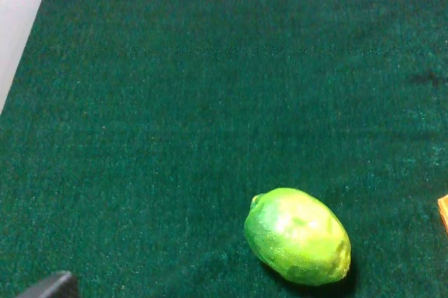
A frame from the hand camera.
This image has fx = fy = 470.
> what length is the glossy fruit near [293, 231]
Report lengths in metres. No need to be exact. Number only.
0.09
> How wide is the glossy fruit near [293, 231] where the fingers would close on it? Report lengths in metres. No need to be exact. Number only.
0.06
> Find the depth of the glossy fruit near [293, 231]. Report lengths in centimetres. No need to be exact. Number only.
33
